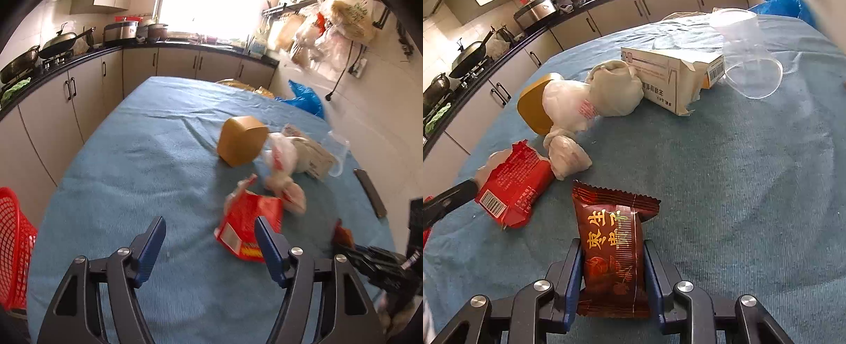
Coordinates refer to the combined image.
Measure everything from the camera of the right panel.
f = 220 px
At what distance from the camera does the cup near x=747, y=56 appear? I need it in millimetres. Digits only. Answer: 223
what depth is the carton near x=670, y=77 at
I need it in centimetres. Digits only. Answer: 16.3
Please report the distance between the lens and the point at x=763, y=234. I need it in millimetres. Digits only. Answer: 107
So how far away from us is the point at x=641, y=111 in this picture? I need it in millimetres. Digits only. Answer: 212
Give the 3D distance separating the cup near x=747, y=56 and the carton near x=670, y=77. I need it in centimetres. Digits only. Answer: 15.4
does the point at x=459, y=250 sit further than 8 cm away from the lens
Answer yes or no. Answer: yes
